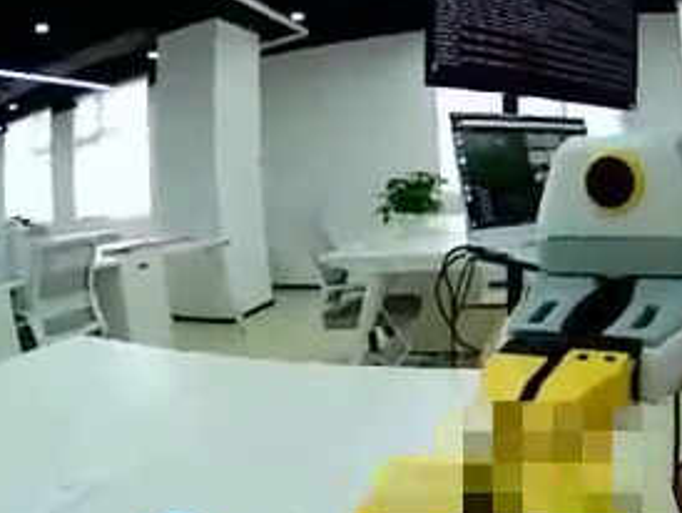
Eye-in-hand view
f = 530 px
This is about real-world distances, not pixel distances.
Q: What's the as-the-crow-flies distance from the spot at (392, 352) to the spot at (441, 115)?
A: 265.3 centimetres
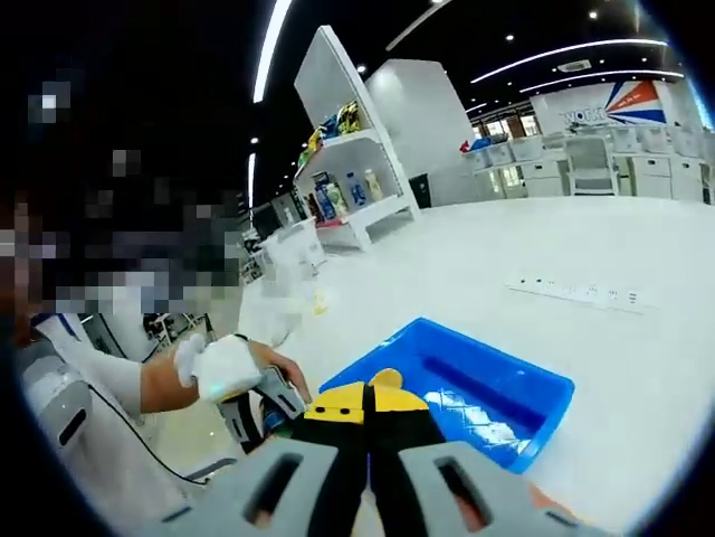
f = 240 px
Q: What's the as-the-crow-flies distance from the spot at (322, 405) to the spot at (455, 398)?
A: 22.9 centimetres
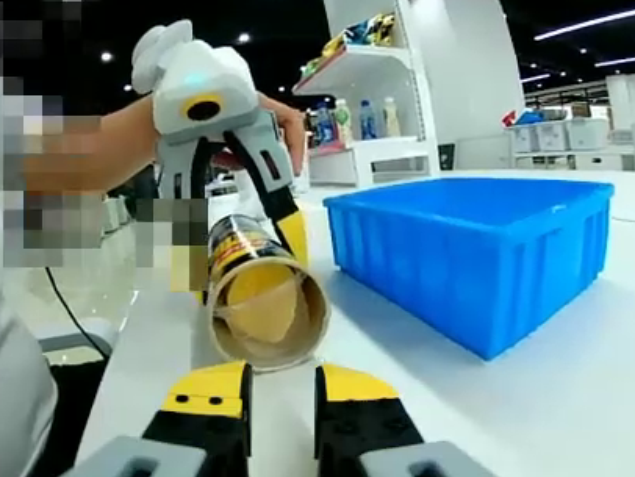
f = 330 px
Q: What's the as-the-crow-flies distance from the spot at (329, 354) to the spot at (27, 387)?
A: 25.3 centimetres
